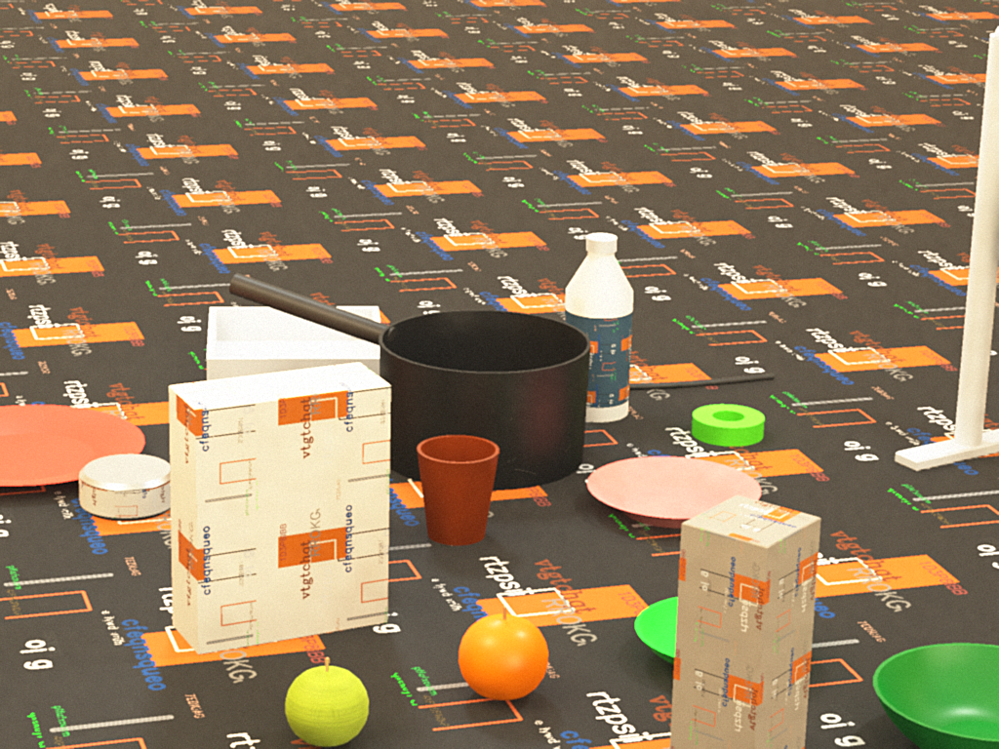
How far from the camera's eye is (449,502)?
215.3 cm

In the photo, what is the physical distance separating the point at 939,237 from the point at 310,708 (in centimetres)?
165.0

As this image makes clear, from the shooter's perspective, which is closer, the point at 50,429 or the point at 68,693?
the point at 68,693

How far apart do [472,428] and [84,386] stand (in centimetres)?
48.5

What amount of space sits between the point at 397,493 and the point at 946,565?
19.67 inches

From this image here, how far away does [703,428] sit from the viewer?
7.998ft

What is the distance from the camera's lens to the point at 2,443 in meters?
2.374

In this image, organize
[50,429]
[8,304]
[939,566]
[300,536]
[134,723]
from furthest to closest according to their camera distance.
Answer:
1. [8,304]
2. [50,429]
3. [939,566]
4. [300,536]
5. [134,723]

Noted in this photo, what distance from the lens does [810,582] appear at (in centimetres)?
173.1

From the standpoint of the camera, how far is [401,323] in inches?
94.69

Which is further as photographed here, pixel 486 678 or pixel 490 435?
pixel 490 435

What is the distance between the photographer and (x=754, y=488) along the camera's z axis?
2.266 m

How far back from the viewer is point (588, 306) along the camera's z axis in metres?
2.453

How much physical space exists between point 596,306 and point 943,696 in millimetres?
697

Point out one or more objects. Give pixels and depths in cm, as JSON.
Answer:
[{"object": "box", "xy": [279, 505], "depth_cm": 193.5}, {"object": "cup", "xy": [457, 487], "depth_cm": 214.5}]

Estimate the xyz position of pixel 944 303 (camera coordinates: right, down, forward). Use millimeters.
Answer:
(521, -83, 2920)

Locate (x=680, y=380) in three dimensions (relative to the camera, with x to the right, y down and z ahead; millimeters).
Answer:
(190, 7, 2621)

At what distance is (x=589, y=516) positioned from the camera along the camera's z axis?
224.5 cm
